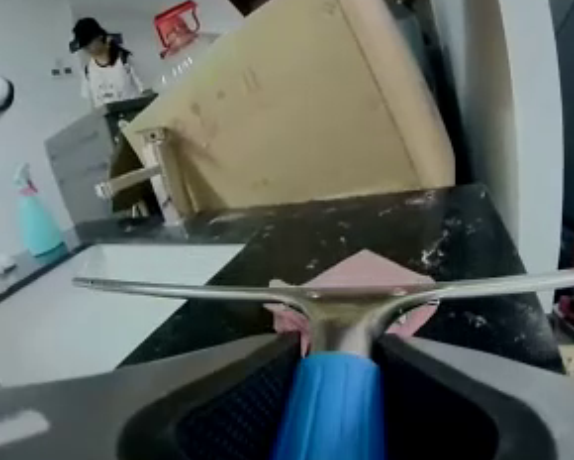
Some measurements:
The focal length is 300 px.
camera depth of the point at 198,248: 40.8 centimeters
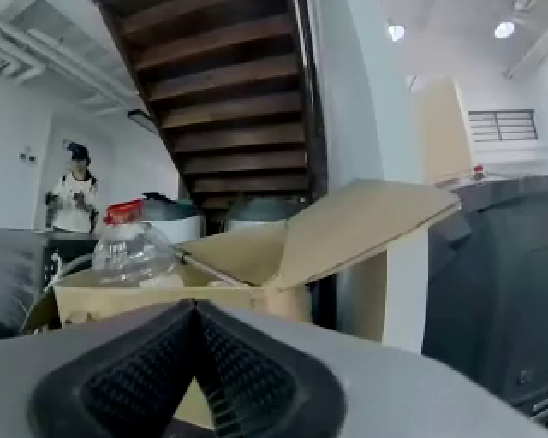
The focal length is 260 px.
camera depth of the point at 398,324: 55.5 centimeters
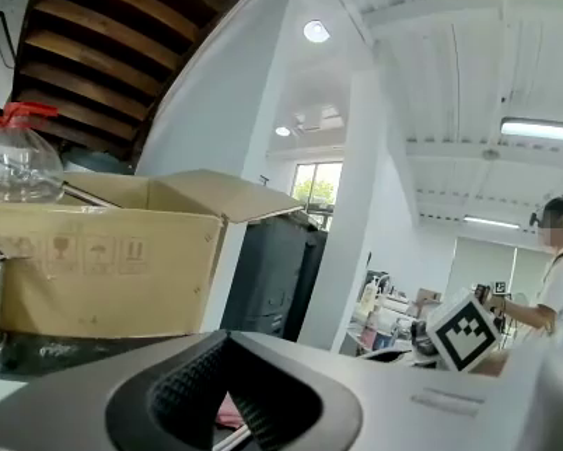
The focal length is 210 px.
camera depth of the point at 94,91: 106.0 centimeters
